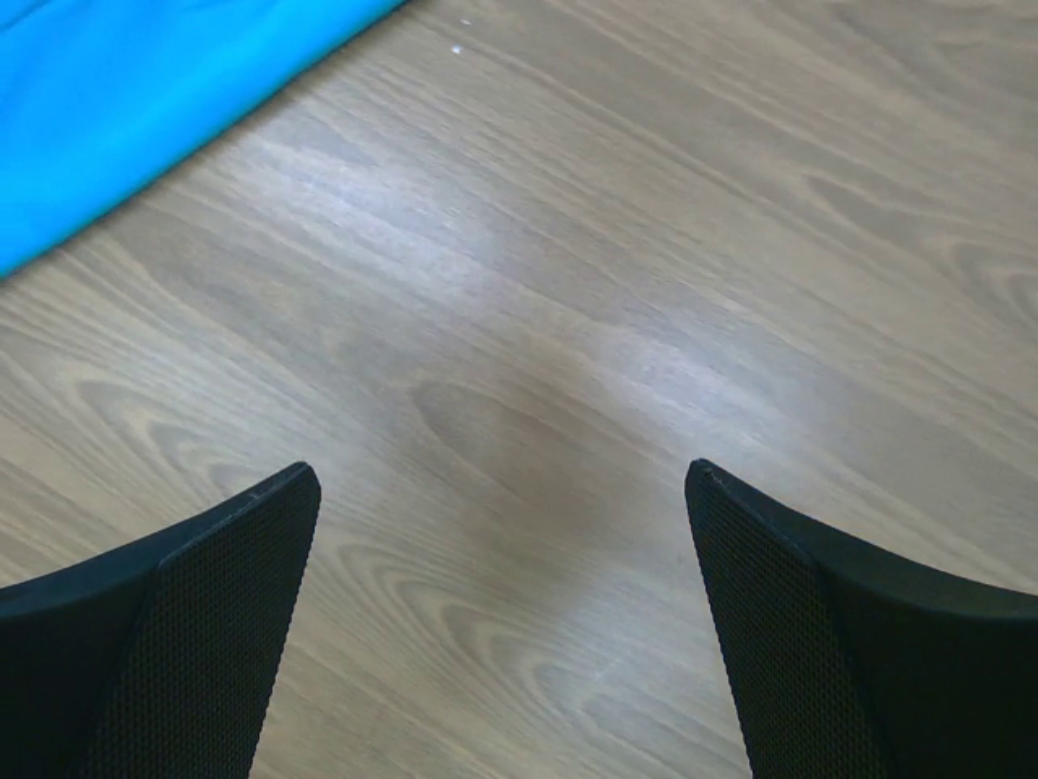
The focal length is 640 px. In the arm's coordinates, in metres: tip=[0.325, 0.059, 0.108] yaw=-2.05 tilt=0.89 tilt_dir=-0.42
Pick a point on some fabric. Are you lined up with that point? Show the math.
Fabric: pixel (117, 88)
Going straight down, the gripper lands at: (523, 448)
Gap right in the picture ≈ -0.158 m
Gap up in the picture ≈ 0.142 m
Picture right, in the arm's axes = (cos(yaw), sin(yaw)) = (cos(-2.05), sin(-2.05)) = (-0.461, -0.887)
Picture up, in the arm's axes = (-sin(yaw), cos(yaw)) = (0.887, -0.461)
Move = gap right × picture right + gap up × picture up = -0.158 × (-0.461, -0.887) + 0.142 × (0.887, -0.461) = (0.199, 0.075) m
Goal = tip + move = (0.325, 0.059) + (0.199, 0.075) = (0.524, 0.134) m
Length of the move = √(0.199² + 0.075²) = 0.213 m
Lined up (within 0.02 m)? 0.213 ≥ 0.02, so no
